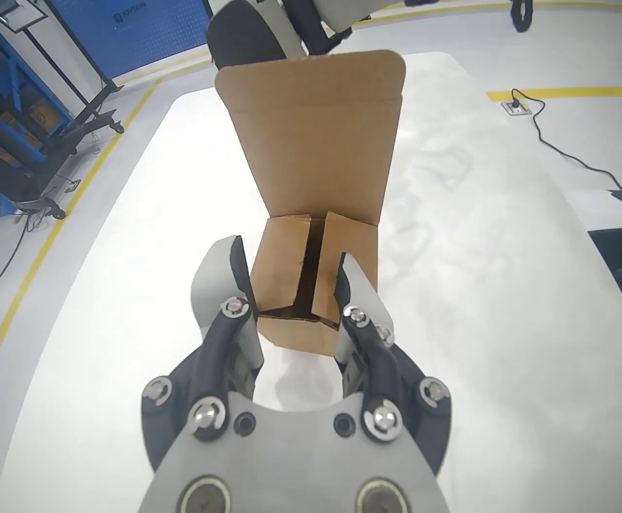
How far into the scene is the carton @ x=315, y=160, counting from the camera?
about 4.6 in

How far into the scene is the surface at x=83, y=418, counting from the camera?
about 7.9 in

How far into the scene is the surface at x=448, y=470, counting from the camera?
about 5.7 in

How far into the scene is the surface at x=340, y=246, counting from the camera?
about 5.5 in

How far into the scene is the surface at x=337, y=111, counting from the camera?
about 4.0 in

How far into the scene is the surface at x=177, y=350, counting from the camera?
about 8.8 in

